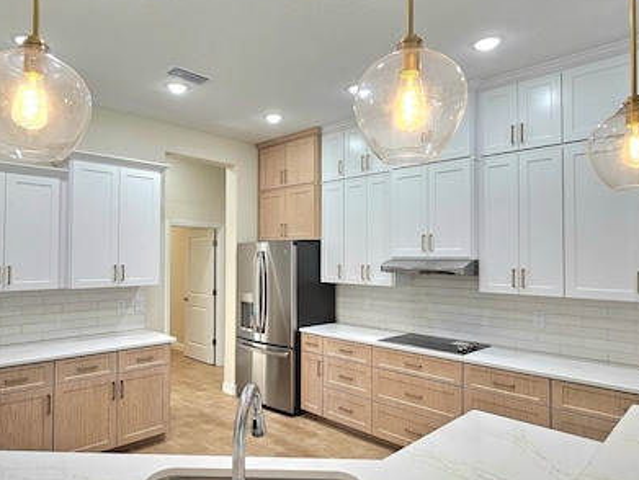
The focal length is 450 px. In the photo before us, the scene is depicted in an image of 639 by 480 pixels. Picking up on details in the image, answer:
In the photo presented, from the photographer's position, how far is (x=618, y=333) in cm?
315

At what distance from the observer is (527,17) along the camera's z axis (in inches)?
103

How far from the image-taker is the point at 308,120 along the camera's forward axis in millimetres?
4431

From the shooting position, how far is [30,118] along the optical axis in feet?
3.79

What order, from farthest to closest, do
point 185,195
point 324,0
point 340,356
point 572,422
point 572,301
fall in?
point 185,195, point 340,356, point 572,301, point 572,422, point 324,0

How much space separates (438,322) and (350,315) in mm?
987

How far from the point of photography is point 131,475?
127 cm

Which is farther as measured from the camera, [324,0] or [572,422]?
[572,422]

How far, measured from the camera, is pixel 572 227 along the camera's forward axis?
312 centimetres

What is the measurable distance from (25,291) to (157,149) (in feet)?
5.84

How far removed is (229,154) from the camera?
498cm

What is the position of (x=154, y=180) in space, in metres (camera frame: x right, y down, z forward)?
(-1.47, -0.52, 3.89)

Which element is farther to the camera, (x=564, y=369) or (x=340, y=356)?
(x=340, y=356)

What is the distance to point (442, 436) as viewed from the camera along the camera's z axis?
1.66 meters

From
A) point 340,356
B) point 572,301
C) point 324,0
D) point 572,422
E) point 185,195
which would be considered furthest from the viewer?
point 185,195

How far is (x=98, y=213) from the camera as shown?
11.6 ft

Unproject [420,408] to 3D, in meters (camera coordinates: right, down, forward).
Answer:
(0.76, 1.30, 3.50)

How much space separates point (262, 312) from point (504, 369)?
233 centimetres

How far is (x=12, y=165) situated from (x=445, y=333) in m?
3.66

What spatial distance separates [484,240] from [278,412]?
255cm

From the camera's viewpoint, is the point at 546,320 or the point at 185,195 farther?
the point at 185,195

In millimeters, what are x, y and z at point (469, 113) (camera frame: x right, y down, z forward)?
(1128, -961, 3582)

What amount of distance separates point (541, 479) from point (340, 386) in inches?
111
